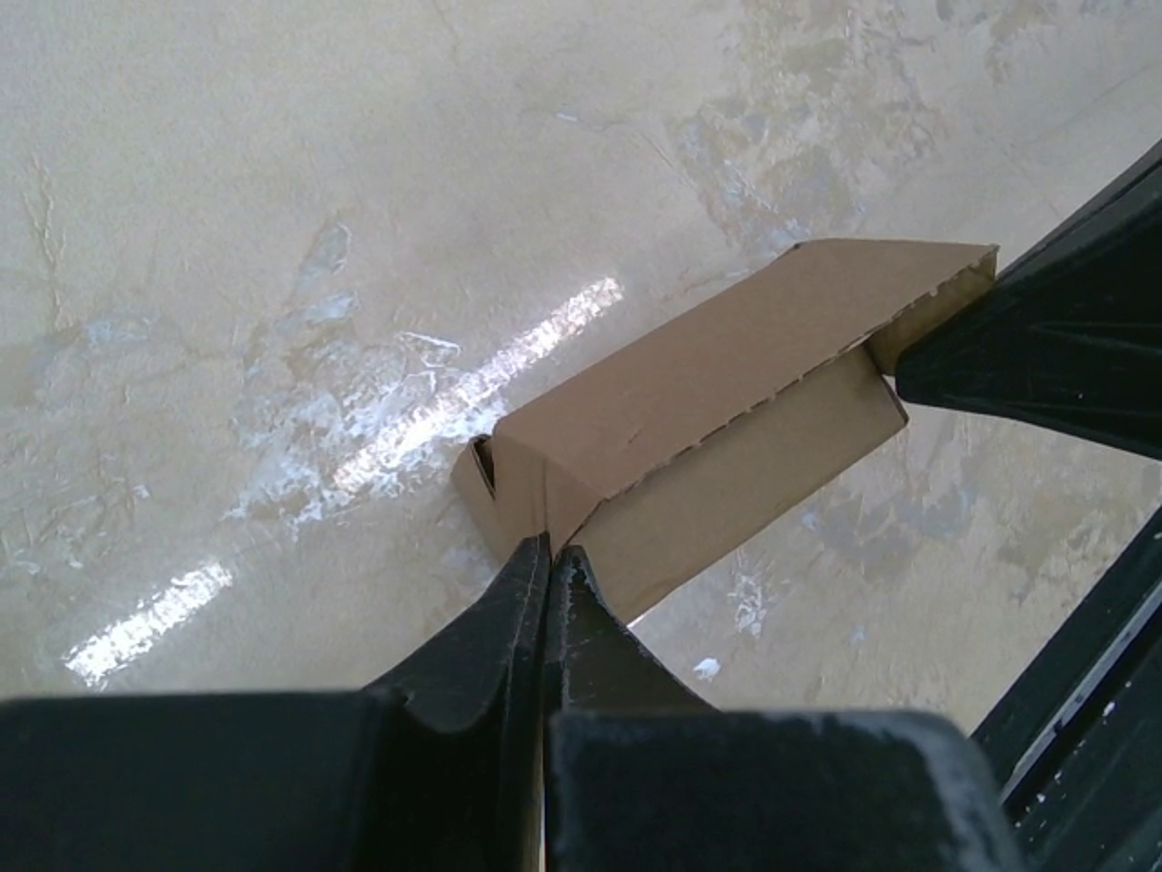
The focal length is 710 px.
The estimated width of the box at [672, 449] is 5.9 cm.
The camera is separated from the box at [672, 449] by 13.3 cm.
